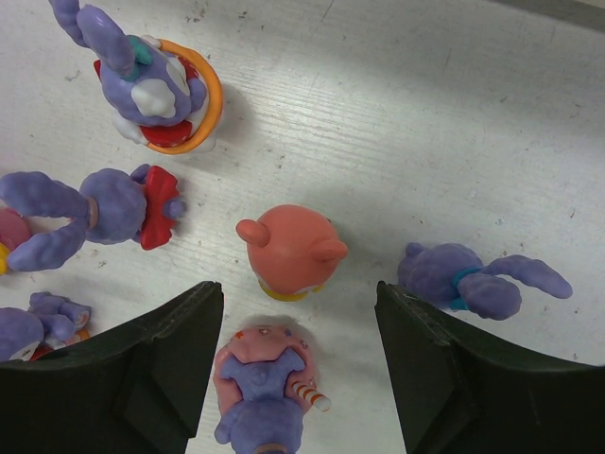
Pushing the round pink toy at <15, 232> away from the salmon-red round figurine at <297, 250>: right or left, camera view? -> left
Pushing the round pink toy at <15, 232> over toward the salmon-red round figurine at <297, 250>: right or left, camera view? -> right
